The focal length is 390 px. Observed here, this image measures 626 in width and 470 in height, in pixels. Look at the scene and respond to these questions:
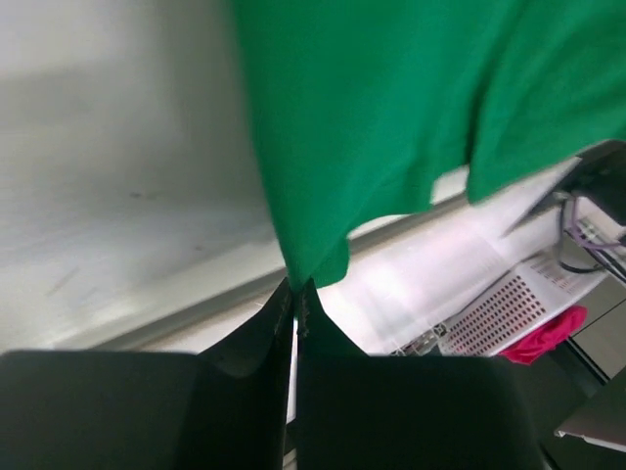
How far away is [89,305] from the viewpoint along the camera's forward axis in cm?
14.6

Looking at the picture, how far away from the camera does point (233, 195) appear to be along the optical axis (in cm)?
14.2

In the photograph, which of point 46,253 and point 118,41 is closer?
point 118,41

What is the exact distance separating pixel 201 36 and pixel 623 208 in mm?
451

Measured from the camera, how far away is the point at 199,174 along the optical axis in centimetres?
12.5

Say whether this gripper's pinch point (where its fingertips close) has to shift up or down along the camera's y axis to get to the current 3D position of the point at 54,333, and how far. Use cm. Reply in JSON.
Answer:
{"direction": "down", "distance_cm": 2.0}

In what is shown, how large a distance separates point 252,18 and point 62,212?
0.245ft

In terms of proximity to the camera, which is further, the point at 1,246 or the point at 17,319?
the point at 17,319

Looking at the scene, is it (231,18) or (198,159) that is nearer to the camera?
(231,18)

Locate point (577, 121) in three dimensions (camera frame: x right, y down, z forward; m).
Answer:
(0.155, -0.068, 0.222)

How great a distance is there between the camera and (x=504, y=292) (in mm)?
724

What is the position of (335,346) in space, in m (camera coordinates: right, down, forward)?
(0.005, 0.023, 0.082)

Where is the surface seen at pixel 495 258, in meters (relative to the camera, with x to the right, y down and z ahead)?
(0.259, 0.029, 0.544)

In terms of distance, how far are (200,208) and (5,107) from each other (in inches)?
2.53

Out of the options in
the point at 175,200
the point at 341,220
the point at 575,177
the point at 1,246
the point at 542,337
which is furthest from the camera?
the point at 542,337

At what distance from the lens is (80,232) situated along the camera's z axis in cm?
11.7

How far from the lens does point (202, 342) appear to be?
8.07 inches

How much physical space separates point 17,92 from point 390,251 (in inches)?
8.50

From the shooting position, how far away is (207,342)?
20.7cm

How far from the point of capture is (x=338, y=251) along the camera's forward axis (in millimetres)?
198

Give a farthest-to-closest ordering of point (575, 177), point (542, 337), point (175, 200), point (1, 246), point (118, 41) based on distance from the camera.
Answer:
point (542, 337)
point (575, 177)
point (175, 200)
point (1, 246)
point (118, 41)

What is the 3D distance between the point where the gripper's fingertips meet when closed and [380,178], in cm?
6.5

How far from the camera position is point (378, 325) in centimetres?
44.2

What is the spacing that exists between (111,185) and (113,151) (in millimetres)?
12

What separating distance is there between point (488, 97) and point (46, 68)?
166 millimetres

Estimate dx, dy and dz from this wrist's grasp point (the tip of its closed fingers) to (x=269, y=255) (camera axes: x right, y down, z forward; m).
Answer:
(-0.016, -0.008, 0.042)

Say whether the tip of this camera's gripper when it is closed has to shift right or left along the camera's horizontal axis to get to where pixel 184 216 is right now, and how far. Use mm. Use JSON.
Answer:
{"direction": "left", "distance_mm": 40}
